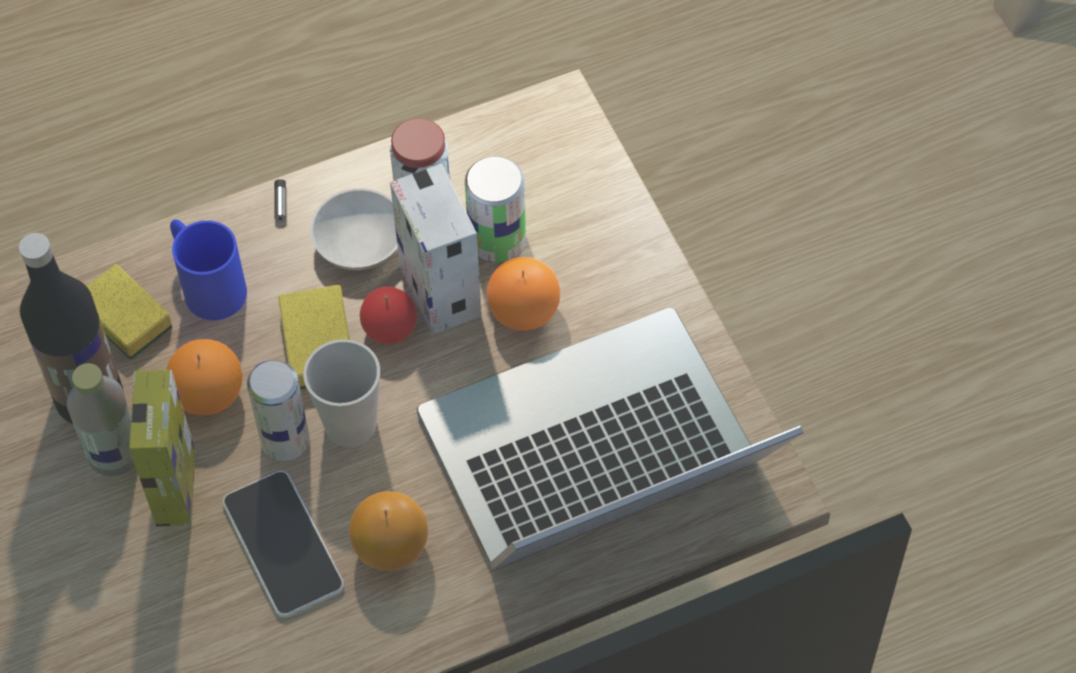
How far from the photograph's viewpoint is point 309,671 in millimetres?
2358

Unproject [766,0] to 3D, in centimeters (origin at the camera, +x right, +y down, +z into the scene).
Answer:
(36.2, -53.3, 365.3)

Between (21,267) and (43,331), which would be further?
(21,267)

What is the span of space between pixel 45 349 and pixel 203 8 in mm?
1393

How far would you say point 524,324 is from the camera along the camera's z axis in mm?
2523

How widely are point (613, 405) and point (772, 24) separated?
1295 mm

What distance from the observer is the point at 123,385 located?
2.535m

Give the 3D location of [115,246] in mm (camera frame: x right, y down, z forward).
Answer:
(-483, -103, 2629)

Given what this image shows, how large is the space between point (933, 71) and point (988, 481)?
28.21 inches

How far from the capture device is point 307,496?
8.076ft

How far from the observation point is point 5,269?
3.410m

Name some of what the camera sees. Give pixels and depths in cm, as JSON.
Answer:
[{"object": "box", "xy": [162, 447], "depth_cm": 229.6}, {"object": "phone", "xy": [283, 544], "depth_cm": 242.4}]

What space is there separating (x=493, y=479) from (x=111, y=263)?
1.716ft

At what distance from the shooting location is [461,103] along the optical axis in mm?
3557

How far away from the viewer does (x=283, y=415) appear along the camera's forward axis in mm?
2397

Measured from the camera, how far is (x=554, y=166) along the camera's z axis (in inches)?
105.48

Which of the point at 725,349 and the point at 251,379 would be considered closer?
the point at 251,379

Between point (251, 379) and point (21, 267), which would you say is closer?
point (251, 379)
